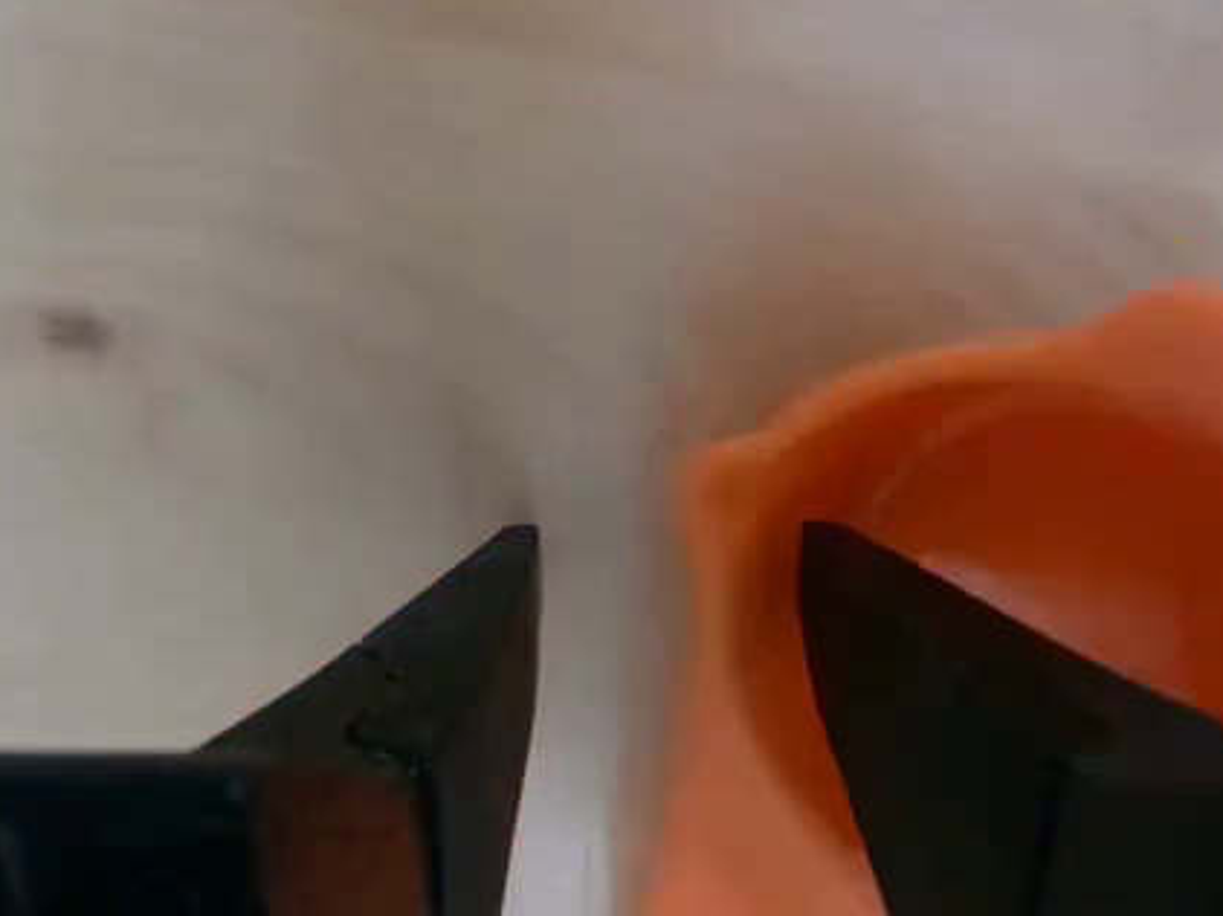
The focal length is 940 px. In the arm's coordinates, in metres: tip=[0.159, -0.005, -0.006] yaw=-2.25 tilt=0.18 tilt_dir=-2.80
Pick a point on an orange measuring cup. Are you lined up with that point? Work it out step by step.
Orange measuring cup: at (1114, 468)
Going straight down, the gripper lands at: (660, 544)
Offset right in the picture ≈ 0.057 m
Offset up in the picture ≈ 0.006 m
Picture right, in the arm's axes = (cos(yaw), sin(yaw)) = (cos(-2.25), sin(-2.25)) = (-0.628, -0.778)
Picture up, in the arm's axes = (-sin(yaw), cos(yaw)) = (0.778, -0.628)
Move = offset right * picture right + offset up * picture up = 0.057 * (-0.628, -0.778) + 0.006 * (0.778, -0.628) = (-0.031, -0.048) m
Goal = tip + move = (0.159, -0.005) + (-0.031, -0.048) = (0.128, -0.053) m
Length of the move = sqrt((-0.031)^2 + (-0.048)^2) = 0.057 m
Lined up (within 0.02 m)? 0.057 >= 0.02, so no
